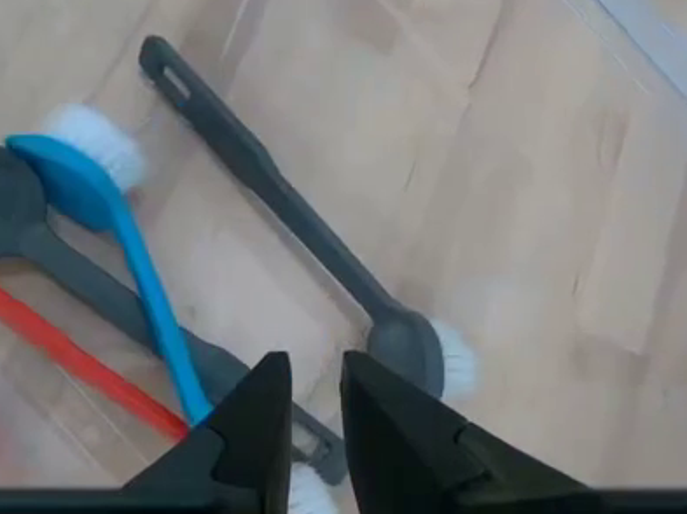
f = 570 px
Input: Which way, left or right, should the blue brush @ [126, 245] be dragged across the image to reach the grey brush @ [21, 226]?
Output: Left.
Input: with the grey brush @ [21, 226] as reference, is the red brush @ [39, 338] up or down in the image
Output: Down.
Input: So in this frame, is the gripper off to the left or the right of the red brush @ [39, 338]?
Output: Right.
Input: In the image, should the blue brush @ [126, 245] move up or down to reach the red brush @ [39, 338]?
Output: Down.
